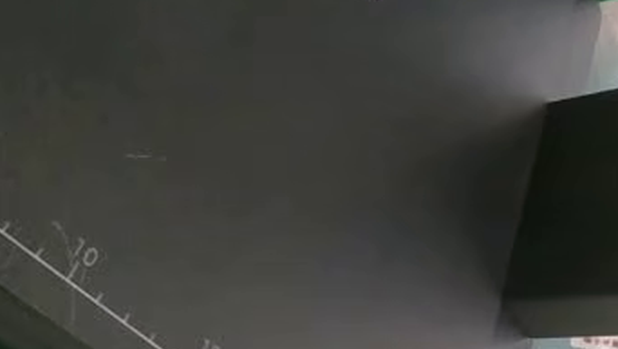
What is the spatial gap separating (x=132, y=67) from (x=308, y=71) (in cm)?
7.8

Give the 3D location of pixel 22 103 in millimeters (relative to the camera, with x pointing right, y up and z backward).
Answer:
(-68, 16, -207)

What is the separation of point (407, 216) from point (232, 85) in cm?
10.3

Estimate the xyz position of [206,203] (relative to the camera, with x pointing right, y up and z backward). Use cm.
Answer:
(-3.0, -1.0, -24.8)

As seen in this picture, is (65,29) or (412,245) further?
(412,245)

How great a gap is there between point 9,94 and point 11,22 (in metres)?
0.018

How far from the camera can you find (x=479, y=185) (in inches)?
15.24

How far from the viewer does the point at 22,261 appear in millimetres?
199

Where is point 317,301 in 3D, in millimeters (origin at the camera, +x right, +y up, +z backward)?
(3, -45, -278)

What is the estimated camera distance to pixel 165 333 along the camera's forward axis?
0.742 ft

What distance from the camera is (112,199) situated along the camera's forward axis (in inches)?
8.75

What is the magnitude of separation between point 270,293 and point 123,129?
7.1 cm

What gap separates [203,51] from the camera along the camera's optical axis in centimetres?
25.8

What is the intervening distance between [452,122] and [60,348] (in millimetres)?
228

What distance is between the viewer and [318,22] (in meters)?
0.306

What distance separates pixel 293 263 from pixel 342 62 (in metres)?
0.087

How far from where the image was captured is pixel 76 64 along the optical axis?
222 mm

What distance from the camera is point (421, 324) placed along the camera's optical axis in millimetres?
327

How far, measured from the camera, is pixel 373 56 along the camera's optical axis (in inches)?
13.05

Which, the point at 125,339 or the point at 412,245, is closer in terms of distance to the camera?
the point at 125,339
